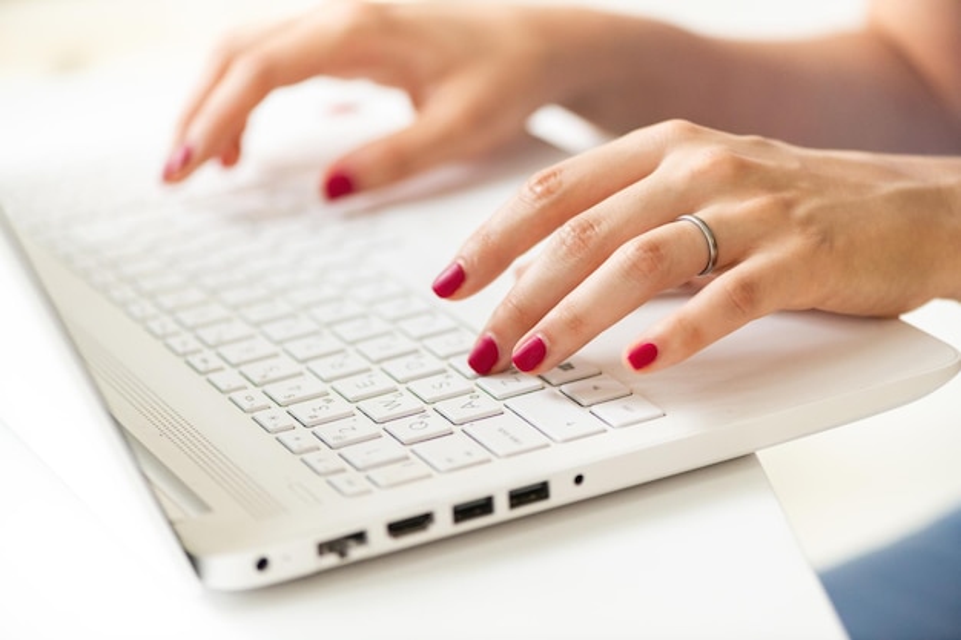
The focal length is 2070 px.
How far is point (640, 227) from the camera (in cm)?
71.1
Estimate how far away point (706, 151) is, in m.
0.729
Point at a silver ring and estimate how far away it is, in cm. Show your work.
Position in the image: (708, 238)
Edge pixels: (691, 214), (713, 269)
Apparent size = √((713 − 691)² + (269 − 214)²) = 59 px
Physical size ≈ 2.0 cm
Distance from the camera = focal length × physical size ÷ apparent size = 2070 × 2.0 ÷ 59 = 70.2 cm
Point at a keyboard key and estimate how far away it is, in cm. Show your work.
Position in the image: (556, 416)
Edge pixels: (507, 401), (604, 432)
Apparent size = √((604 − 507)² + (432 − 401)²) = 102 px
Physical size ≈ 3.2 cm
Distance from the camera = focal length × physical size ÷ apparent size = 2070 × 3.2 ÷ 102 = 64.9 cm
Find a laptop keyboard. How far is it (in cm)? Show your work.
Position in the image: (327, 341)
Edge pixels: (37, 221), (650, 419)
Apparent size = √((650 − 37)² + (419 − 221)²) = 644 px
Physical size ≈ 22.4 cm
Distance from the camera = focal length × physical size ÷ apparent size = 2070 × 22.4 ÷ 644 = 72.0 cm
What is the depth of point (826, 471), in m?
0.704
